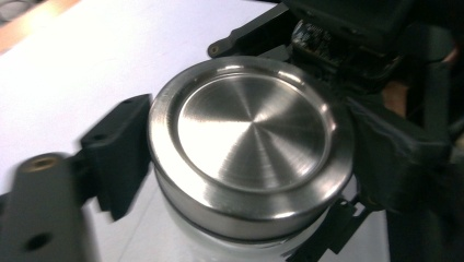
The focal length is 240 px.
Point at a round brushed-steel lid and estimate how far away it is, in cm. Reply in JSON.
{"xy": [250, 133], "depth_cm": 8.2}
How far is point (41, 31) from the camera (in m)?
0.368
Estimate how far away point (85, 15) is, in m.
0.395
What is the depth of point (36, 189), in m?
0.060
